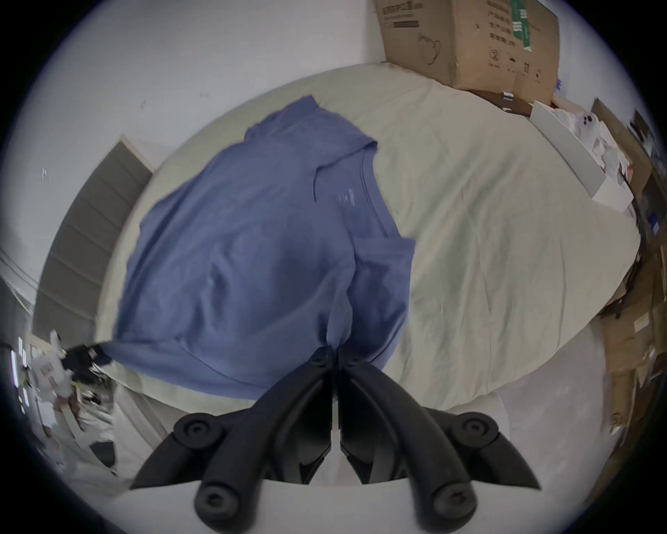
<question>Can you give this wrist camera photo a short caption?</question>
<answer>Gripper handling a garment</answer>
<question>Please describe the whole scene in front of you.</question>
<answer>A blue shirt is spread out on a pale green covered surface, with my black gripper at its lower edge. A cardboard box and an open white box sit at the upper right, and more clutter lies along the right side and at the lower left. The view is wide and rounded, with dark corners.</answer>
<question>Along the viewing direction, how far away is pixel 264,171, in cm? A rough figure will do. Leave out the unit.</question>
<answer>29</answer>
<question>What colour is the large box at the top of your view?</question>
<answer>The large box is brown.</answer>
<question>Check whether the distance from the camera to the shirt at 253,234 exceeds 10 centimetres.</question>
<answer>yes</answer>
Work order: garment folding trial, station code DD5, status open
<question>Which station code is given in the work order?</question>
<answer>The station code in the work order is DD5.</answer>
